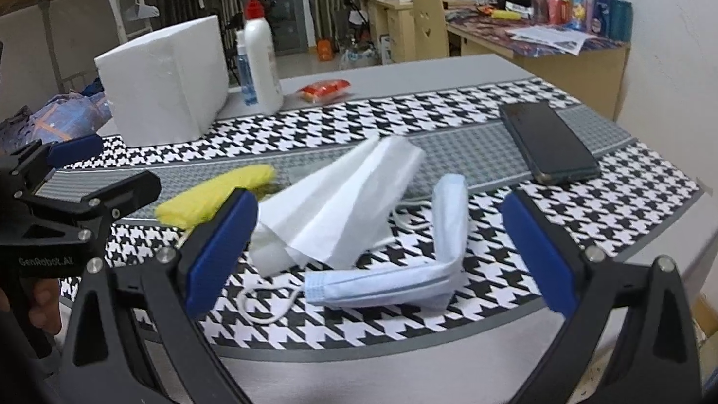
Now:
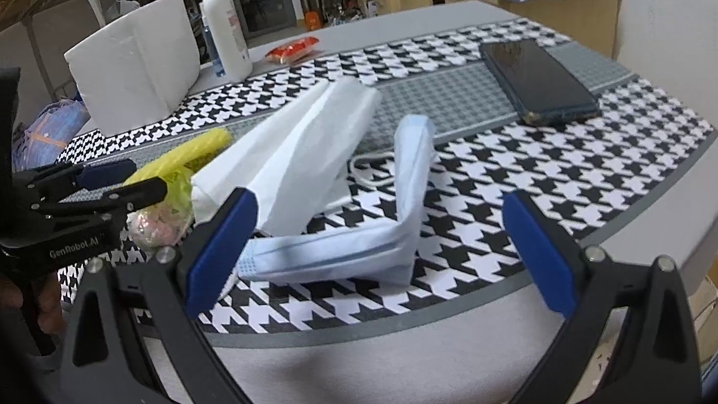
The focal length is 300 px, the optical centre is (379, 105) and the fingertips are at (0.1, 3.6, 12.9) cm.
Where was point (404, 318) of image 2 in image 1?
[442, 335]
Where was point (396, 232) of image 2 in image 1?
[448, 270]
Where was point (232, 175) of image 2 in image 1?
[294, 215]
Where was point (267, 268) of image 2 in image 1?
[335, 295]
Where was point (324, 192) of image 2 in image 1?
[373, 233]
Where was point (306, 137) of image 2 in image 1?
[365, 188]
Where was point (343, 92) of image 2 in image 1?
[395, 149]
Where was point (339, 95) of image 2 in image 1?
[392, 152]
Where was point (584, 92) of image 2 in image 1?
[588, 155]
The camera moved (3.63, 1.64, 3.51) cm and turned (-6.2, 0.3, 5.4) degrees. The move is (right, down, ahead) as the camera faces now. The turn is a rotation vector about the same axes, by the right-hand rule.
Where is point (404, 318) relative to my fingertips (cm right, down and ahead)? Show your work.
Same point in image 1: (442, 335)
Lens distortion: too large to triangulate
Depth by eye ≈ 11.4 cm
Right of the camera ≈ 1.2 cm
Down from the camera ≈ 9.9 cm
From the fingertips = (right, down, depth) - fingertips = (1.2, 9.9, 11.4) - (0.1, 3.6, 12.9) = (1.1, 6.3, -1.5) cm
Between the fingers? no
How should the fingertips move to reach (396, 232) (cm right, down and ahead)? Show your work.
Same point in image 1: (448, 270)
Lens distortion: too large to triangulate
Depth by eye ≈ 11.0 cm
Right of the camera ≈ 0.7 cm
Down from the camera ≈ 5.0 cm
From the fingertips = (right, down, depth) - fingertips = (0.7, 5.0, 11.0) - (0.1, 3.6, 12.9) = (0.6, 1.4, -1.9) cm
Between the fingers? yes
